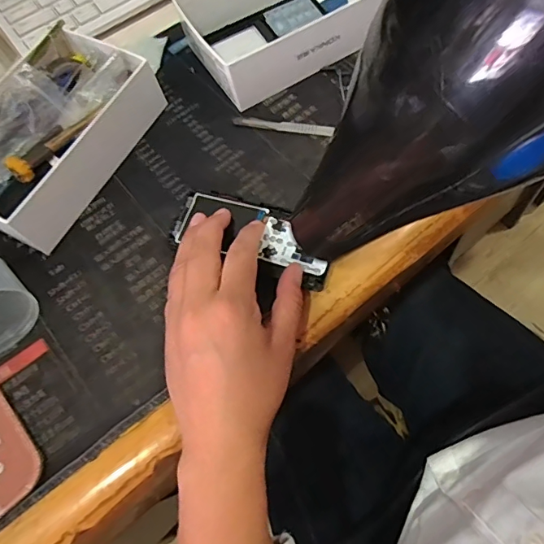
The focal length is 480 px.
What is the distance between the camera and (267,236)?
36.1cm

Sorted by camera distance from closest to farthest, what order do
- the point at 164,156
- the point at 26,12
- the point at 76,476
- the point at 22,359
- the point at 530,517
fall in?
the point at 530,517, the point at 76,476, the point at 22,359, the point at 164,156, the point at 26,12

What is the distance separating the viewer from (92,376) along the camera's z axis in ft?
1.160

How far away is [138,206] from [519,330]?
1.515 feet

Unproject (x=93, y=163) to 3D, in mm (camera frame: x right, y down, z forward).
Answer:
(-144, -90, 408)

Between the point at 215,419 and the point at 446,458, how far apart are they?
0.187 meters

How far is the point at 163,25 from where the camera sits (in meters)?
0.473

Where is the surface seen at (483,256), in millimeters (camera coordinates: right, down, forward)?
(523, -38, 1115)

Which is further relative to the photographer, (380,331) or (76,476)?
(380,331)

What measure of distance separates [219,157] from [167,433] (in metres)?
0.218

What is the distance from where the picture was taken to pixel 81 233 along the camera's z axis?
0.398m

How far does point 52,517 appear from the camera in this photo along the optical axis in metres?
0.322

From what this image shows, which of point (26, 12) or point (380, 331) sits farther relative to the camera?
point (380, 331)

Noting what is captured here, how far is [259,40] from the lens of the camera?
0.447m

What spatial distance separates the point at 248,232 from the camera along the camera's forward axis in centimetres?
33.5

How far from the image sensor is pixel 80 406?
0.345 metres

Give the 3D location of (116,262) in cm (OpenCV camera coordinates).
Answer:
(-11.7, -0.8, 38.3)

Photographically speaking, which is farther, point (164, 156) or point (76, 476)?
point (164, 156)

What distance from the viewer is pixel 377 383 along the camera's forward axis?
66.0 centimetres

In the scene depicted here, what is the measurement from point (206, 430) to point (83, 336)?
0.129 m

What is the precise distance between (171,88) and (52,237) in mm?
171

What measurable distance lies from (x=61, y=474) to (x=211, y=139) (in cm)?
27.0

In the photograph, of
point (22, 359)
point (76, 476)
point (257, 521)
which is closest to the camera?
point (257, 521)
